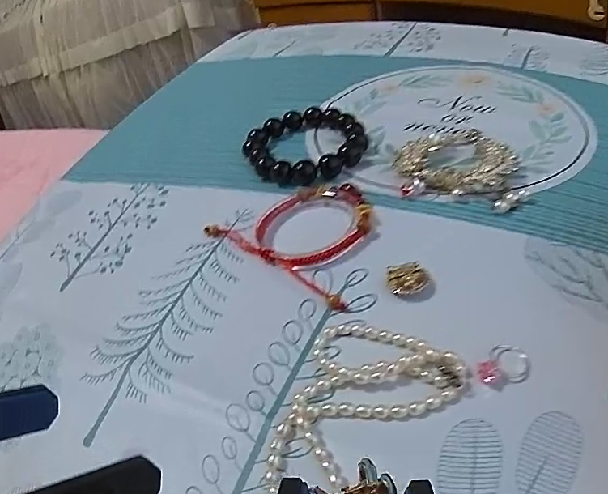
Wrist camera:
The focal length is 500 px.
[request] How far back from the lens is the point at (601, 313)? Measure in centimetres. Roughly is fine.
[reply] It's about 19 cm away.
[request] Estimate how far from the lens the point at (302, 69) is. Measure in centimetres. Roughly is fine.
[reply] The depth is 48 cm.
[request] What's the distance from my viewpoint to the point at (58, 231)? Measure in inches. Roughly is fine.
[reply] Its depth is about 14 in.
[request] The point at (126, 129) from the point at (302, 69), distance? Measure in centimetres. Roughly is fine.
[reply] My estimate is 18 cm.
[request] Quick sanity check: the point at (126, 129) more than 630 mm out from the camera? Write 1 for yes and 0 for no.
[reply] 0
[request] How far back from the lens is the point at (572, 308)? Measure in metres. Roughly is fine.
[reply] Around 0.20 m.
